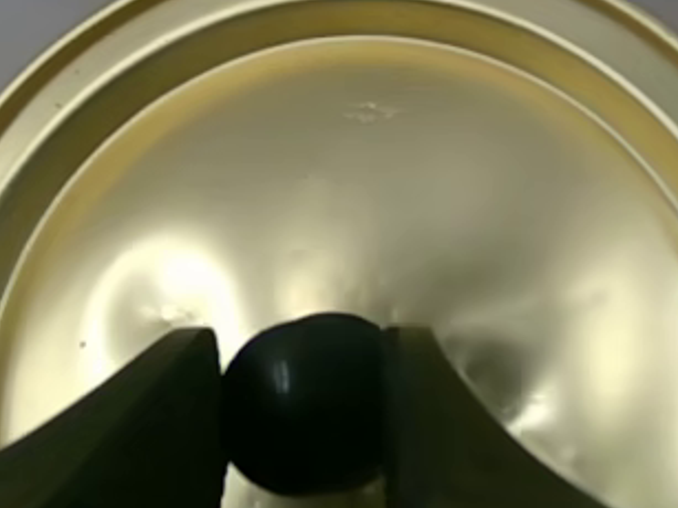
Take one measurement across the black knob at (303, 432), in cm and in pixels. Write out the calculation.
Actual span ~ 2.5 cm
Endpoints: (303, 316), (303, 495)
Span in pixels = 495 - 316 = 179 px
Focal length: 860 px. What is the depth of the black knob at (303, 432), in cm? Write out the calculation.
Distance from the camera = focal length * actual span / span in pixels = 860 * 2.5 / 179 = 12.0 cm
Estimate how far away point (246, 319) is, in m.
0.144
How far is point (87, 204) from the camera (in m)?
0.152
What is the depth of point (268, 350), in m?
0.123
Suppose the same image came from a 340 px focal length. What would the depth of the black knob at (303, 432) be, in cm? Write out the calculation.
Distance from the camera = focal length * actual span / span in pixels = 340 * 2.5 / 179 = 4.7 cm
